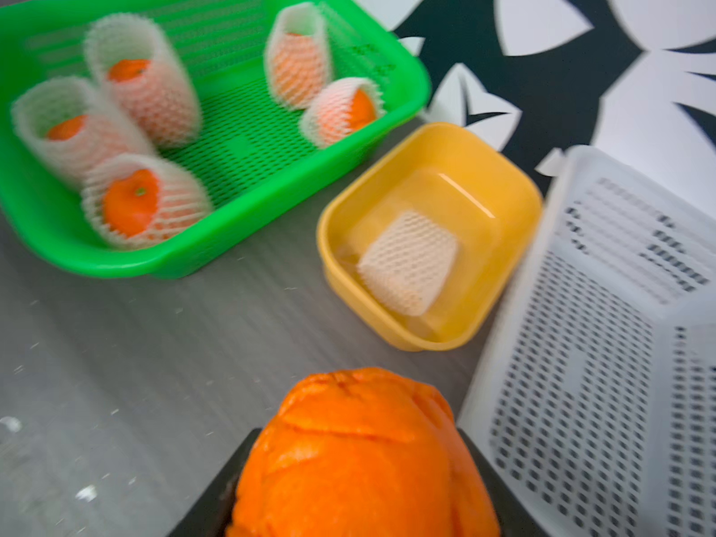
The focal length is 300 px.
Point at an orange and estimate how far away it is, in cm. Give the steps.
Position in the image: (129, 204)
Edges: (121, 179), (145, 230)
Size in the image = √((145 - 121)² + (230 - 179)²) = 56 px
Actual size ≈ 4.4 cm
Depth = focal length · actual size / size in the image = 300 · 4.4 / 56 = 23.6 cm
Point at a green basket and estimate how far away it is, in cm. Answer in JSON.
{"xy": [261, 168], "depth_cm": 34.8}
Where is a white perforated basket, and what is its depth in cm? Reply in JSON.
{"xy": [631, 416], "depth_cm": 31.0}
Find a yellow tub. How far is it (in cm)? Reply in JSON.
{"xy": [443, 176], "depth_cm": 40.3}
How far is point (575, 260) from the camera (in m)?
0.382
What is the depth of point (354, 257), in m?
0.324
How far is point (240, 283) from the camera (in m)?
0.295
